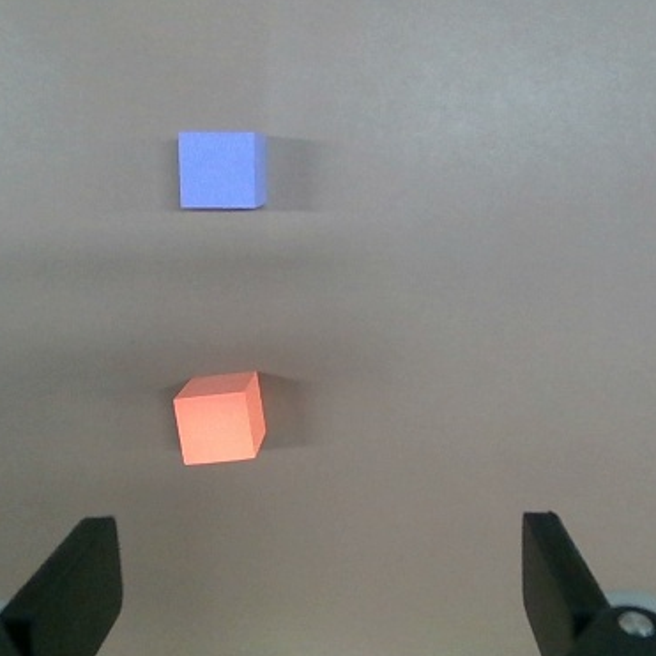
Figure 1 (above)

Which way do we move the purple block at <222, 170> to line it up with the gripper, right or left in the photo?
Right.
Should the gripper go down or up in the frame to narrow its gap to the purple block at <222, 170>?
Up.
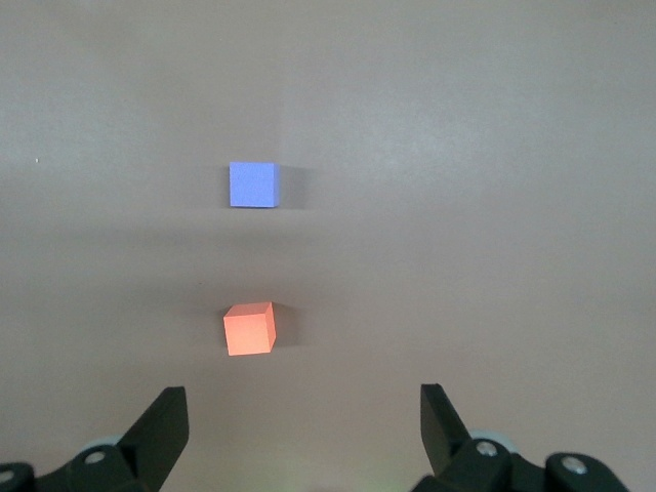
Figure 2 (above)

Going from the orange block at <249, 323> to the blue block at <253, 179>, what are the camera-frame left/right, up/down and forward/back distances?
Right by 1.3 centimetres, up by 20.2 centimetres, back by 3.8 centimetres.
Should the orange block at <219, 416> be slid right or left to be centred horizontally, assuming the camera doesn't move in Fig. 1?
Right.
